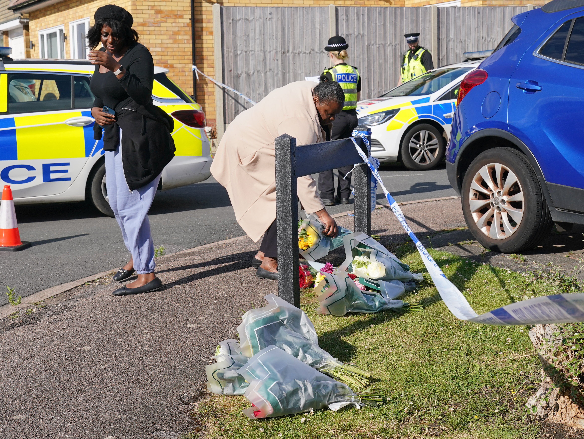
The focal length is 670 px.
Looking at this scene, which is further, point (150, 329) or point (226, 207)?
point (226, 207)

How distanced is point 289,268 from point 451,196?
5.03m

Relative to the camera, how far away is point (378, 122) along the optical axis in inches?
424

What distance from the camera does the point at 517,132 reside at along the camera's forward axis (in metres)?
4.84

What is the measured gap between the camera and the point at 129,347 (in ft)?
12.0

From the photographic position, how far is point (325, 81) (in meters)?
4.76

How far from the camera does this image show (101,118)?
174 inches

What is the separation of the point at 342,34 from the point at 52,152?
9708 mm

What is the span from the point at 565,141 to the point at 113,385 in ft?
10.8

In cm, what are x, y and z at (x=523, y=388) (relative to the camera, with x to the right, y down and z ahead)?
(103, 75, 296)

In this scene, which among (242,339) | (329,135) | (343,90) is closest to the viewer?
(242,339)

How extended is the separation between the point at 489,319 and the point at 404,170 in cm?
902

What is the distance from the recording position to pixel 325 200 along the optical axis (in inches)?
320

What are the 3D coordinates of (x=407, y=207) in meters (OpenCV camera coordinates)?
(1.31, -0.14, 7.52)

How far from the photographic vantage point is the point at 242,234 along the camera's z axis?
6.66 meters

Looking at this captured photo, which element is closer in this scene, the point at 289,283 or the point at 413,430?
the point at 413,430

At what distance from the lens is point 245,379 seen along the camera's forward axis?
285 centimetres

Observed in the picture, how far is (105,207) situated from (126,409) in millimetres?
4757

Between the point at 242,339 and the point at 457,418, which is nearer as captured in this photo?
the point at 457,418

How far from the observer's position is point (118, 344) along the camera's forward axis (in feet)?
12.2

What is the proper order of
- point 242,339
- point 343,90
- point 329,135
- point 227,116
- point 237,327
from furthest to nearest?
point 227,116, point 343,90, point 329,135, point 237,327, point 242,339

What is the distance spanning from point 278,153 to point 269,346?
1082 millimetres

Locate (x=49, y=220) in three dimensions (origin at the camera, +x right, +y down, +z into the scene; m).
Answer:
(-2.75, 0.01, 7.55)
